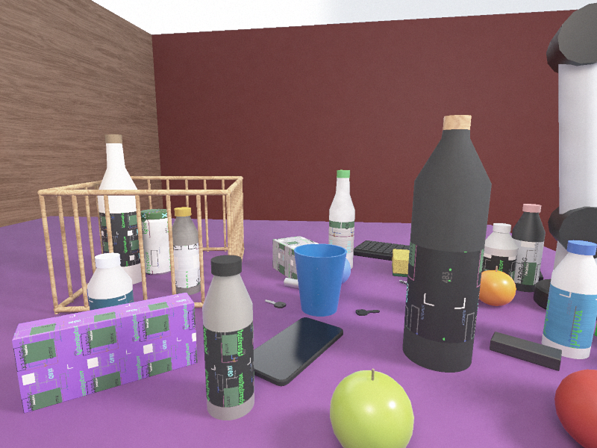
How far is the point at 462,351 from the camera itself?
43.4 cm

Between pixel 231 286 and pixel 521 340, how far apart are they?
0.41 metres

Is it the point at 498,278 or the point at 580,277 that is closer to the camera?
the point at 580,277

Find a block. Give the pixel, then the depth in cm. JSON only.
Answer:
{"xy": [526, 350], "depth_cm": 45.9}

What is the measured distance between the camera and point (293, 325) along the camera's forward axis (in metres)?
0.54

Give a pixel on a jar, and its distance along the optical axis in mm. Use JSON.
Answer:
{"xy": [155, 241], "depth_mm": 761}

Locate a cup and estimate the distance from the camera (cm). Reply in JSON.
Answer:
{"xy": [319, 277], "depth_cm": 56.3}

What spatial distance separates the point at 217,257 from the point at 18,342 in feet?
0.70

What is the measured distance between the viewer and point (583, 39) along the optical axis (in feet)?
1.73

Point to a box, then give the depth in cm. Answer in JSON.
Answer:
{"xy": [102, 349], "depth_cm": 39.0}

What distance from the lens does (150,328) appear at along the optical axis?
413 mm

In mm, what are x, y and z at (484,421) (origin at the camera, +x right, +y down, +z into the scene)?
(189, 200, 356)

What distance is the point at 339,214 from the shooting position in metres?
0.80

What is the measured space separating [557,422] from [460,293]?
0.495 ft

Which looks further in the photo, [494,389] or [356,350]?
[356,350]

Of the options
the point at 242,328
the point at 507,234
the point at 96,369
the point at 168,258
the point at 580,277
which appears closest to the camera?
the point at 242,328

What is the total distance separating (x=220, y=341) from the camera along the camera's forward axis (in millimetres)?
338

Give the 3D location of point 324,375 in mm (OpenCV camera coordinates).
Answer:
(32, 185, 429)

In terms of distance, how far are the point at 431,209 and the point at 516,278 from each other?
42.6 cm

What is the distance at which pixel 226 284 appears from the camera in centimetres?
33.9

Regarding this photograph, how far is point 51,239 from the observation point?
1.10m
